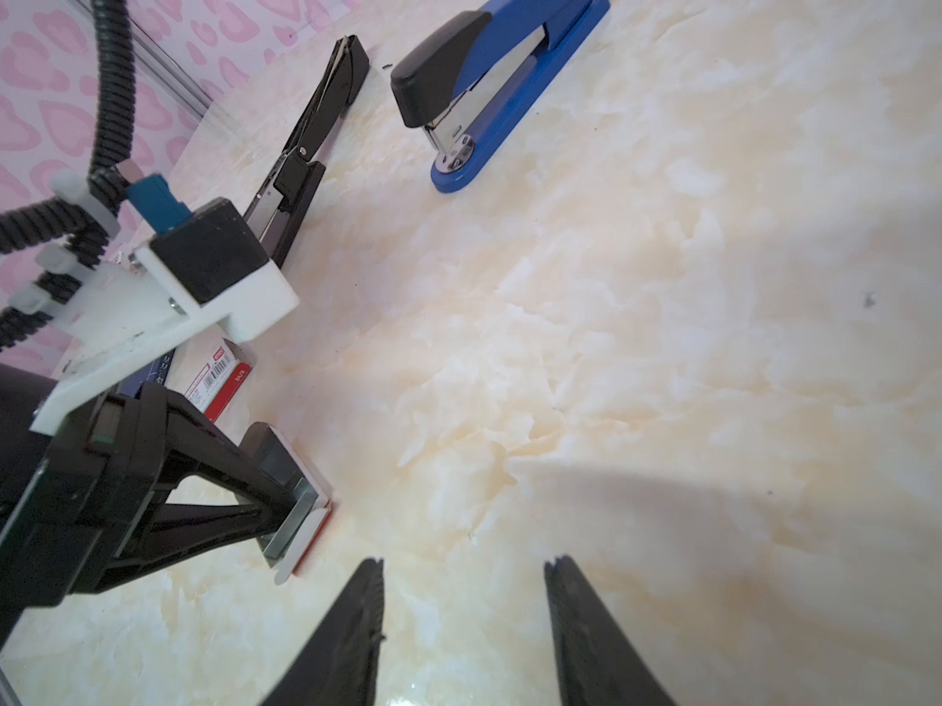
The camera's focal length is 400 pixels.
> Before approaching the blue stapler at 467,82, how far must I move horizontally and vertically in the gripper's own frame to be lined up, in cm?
The gripper should go 0.6 cm to the right and 11.6 cm up.
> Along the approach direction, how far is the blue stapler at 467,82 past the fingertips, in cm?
20.2 cm in the pointing direction.
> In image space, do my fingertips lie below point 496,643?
No.
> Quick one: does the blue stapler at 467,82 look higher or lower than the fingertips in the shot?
In the shot, the blue stapler at 467,82 appears higher than the fingertips.
